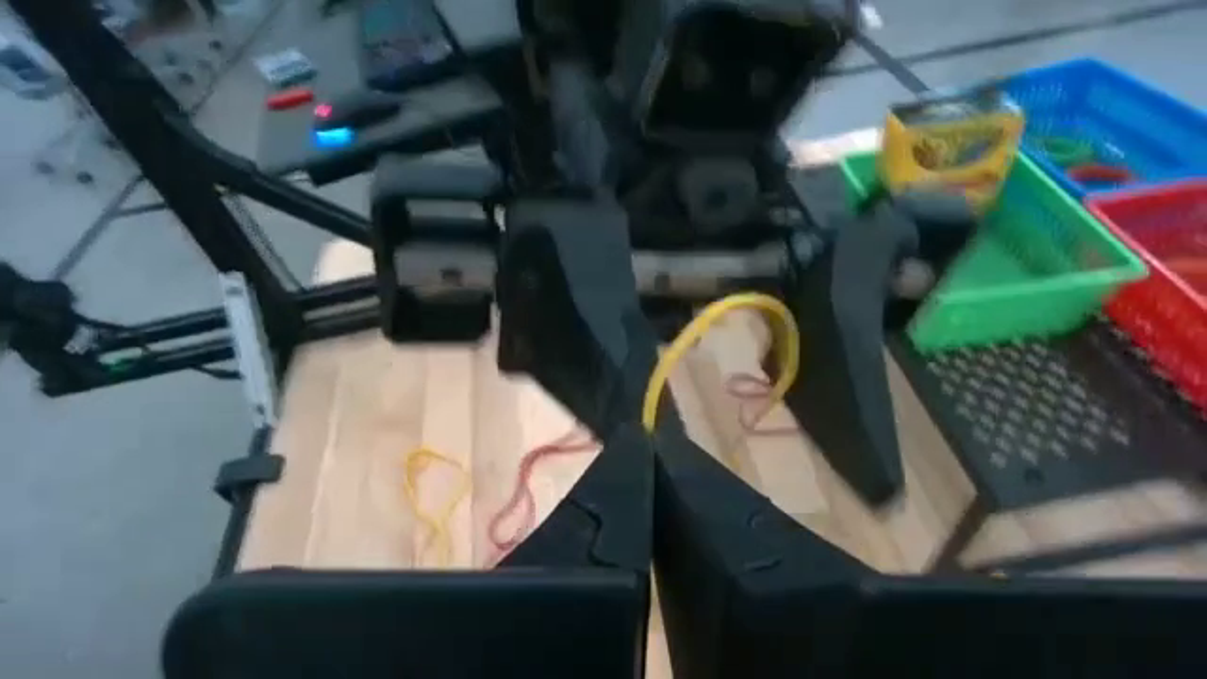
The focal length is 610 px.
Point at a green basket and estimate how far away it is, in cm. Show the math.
Pixel: (1058, 289)
Edge pixels: (966, 346), (1085, 212)
Size in pixels = sqrt((1085 - 966)^2 + (346 - 212)^2) = 179 px
Physical size ≈ 10.0 cm
Depth = focal length * physical size / size in pixels = 610 * 10.0 / 179 = 34.1 cm
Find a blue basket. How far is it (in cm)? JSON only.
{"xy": [1087, 104], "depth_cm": 46.4}
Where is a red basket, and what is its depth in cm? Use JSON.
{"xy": [1155, 217], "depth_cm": 36.1}
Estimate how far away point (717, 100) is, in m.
0.174
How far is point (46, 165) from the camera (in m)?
3.061
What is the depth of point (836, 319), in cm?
15.8
